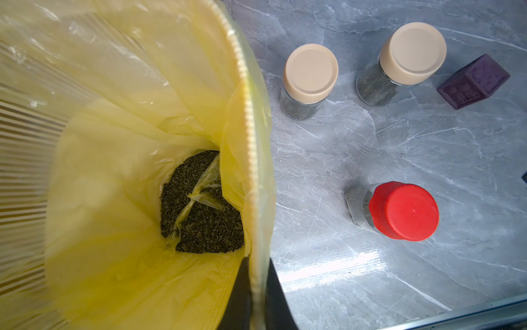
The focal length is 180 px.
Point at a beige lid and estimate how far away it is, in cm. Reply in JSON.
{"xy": [412, 55], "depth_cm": 27.3}
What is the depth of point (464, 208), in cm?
35.3
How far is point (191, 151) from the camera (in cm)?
33.8
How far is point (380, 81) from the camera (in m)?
0.310
